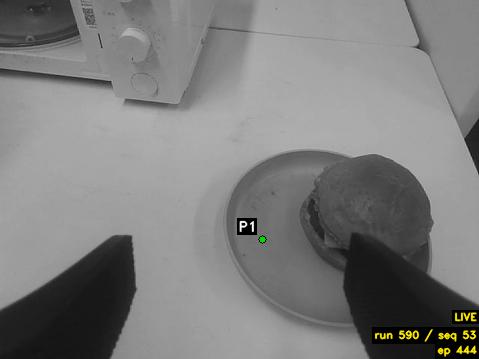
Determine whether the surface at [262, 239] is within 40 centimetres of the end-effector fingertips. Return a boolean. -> True
